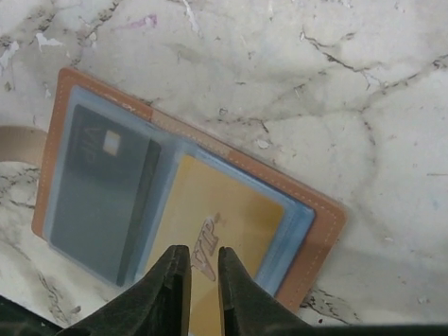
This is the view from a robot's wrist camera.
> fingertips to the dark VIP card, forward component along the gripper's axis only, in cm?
6.8
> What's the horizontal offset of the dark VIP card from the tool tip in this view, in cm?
left by 5.1
